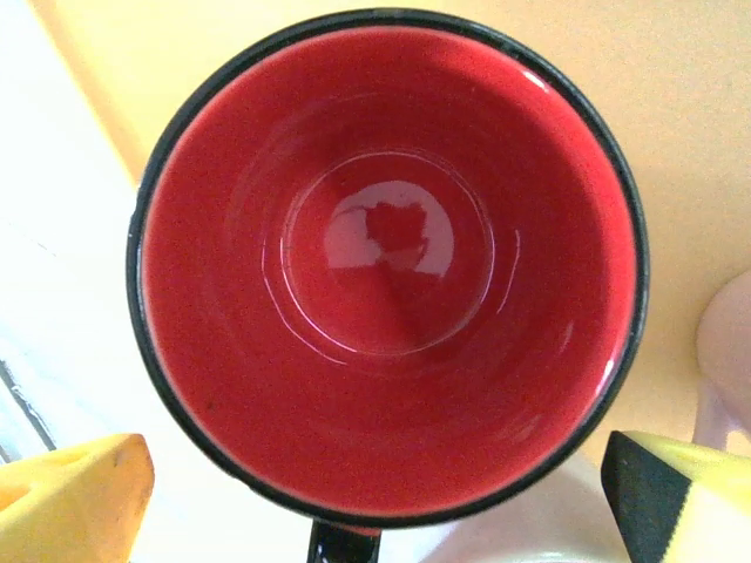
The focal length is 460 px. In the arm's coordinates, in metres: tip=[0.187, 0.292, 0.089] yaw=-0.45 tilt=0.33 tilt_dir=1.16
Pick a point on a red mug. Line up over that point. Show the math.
Red mug: pixel (387, 245)
Going straight down, the gripper lands at: (377, 452)
Gap right in the picture ≈ 0.003 m
Gap up in the picture ≈ 0.039 m
Picture right, in the arm's axes = (cos(yaw), sin(yaw)) = (cos(-0.45), sin(-0.45)) = (0.900, -0.435)
Picture up, in the arm's axes = (-sin(yaw), cos(yaw)) = (0.435, 0.900)
Move = gap right × picture right + gap up × picture up = 0.003 × (0.900, -0.435) + 0.039 × (0.435, 0.900) = (0.020, 0.034) m
New position = tip + move = (0.187, 0.292) + (0.020, 0.034) = (0.207, 0.326) m
Distance to move = √(0.020² + 0.034²) = 0.039 m
Lined up before moving (within 0.02 m)? 0.039 ≥ 0.02, so no
